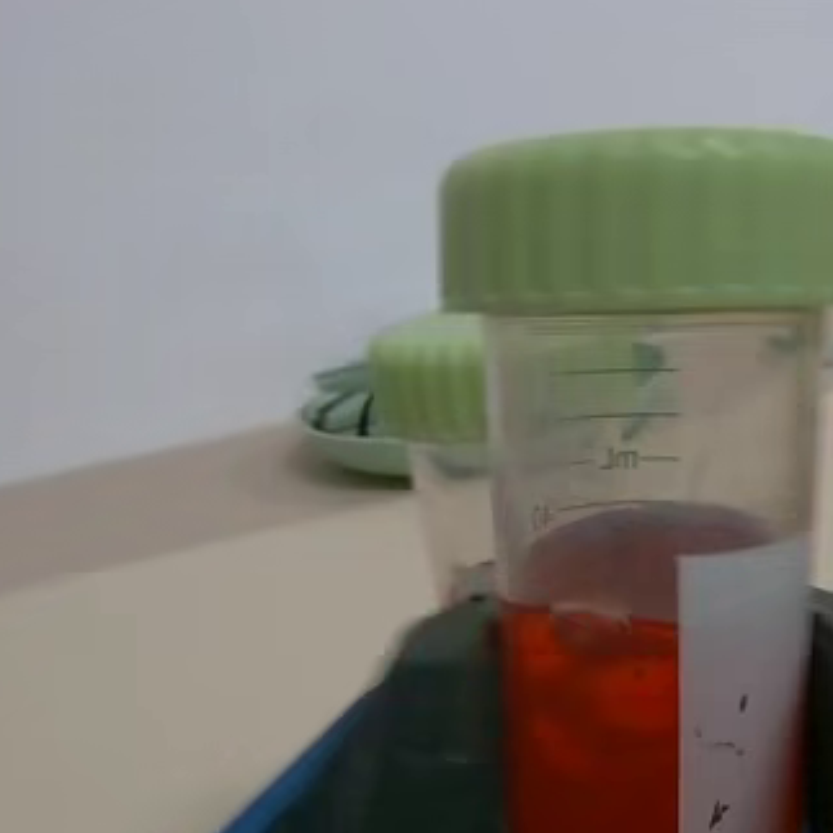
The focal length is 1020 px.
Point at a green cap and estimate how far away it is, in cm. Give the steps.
Position in the image: (656, 220)
Endpoints: (652, 129), (657, 310)
Span in pixels = √((657 - 652)² + (310 - 129)²) = 181 px
Real span ≈ 1.2 cm
Distance = focal length · real span / span in pixels = 1020 · 1.2 / 181 = 6.8 cm
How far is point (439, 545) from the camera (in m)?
0.13
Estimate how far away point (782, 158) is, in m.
0.07
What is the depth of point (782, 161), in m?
0.07
